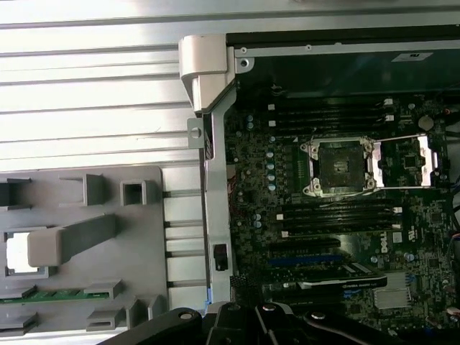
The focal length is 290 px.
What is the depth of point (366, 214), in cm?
36.1
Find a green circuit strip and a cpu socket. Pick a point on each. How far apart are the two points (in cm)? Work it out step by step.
Green circuit strip: pixel (61, 295), depth ≈ 35.1 cm
Cpu socket: pixel (342, 163), depth ≈ 36.2 cm
Gap in the image plane ≈ 38.9 cm
Depth gap = 36.2 − 35.1 = 1.1 cm
Distance = √(gap in the image plane² + depth gap²) = √(38.9² + 1.1²) = 38.9 cm
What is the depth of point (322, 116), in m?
0.36
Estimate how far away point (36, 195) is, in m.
0.37
